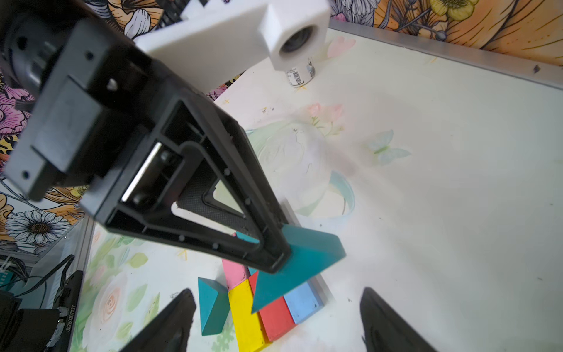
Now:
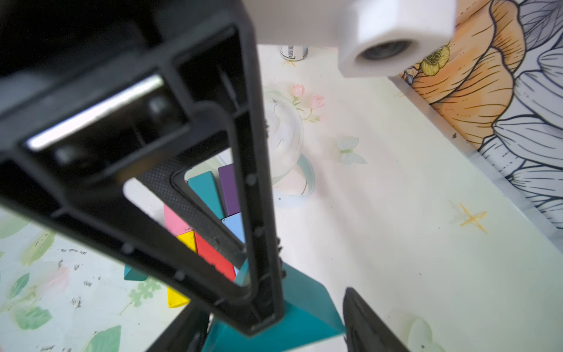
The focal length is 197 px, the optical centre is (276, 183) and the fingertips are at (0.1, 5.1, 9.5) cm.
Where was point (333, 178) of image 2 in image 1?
[373, 183]
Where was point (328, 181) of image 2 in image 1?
[368, 188]
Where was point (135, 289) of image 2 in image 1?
[215, 342]
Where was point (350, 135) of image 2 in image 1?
[382, 130]
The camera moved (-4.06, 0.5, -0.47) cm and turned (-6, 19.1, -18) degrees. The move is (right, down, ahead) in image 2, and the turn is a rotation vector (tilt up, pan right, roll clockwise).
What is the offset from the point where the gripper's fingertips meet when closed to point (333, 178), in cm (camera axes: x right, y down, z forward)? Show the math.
Same point in image 1: (373, 183)
Lens distortion: small
Without the rotation = (373, 183) rotated by (6, -19.1, 18) degrees = (300, 181)
Disparity in x = 300 - 333 = -33 px
Pixels from centre = 300 - 276 = 24 px
Depth = (focal length * move right - pixels from centre * move ahead) / disparity = (197 * (-4.06) - 24 * (-0.47)) / (-33) = (-799.82 - (-11.28)) / (-33) = -788.54 / (-33) = 23.9 cm
Right of the camera = (x - centre x) * depth / focal length = (333 - 276) * 23.9 / 197 = 6.9 cm
Down from the camera = (y - centre y) * depth / focal length = (178 - 183) * 23.9 / 197 = -0.6 cm
Offset = (right, down, depth) - fingertips = (6.9, -0.6, 23.9) - (0.1, 5.1, 9.5) = (6.8, -5.7, 14.4) cm
Would closing now pinch that exact spot? no
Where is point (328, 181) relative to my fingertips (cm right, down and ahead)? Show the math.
Same point in image 1: (368, 188)
Lens distortion: small
Without the rotation = (368, 188) rotated by (6, -19.1, 18) degrees = (295, 184)
Disparity in x = 295 - 328 = -33 px
Pixels from centre = 295 - 276 = 19 px
Depth = (focal length * move right - pixels from centre * move ahead) / disparity = (197 * (-4.06) - 19 * (-0.47)) / (-33) = (-799.82 - (-8.93)) / (-33) = -790.89 / (-33) = 24.0 cm
Right of the camera = (x - centre x) * depth / focal length = (328 - 276) * 24.0 / 197 = 6.3 cm
Down from the camera = (y - centre y) * depth / focal length = (181 - 183) * 24.0 / 197 = -0.2 cm
Offset = (right, down, depth) - fingertips = (6.3, -0.2, 24.0) - (0.1, 5.1, 9.5) = (6.2, -5.3, 14.5) cm
Would closing now pinch that exact spot? no
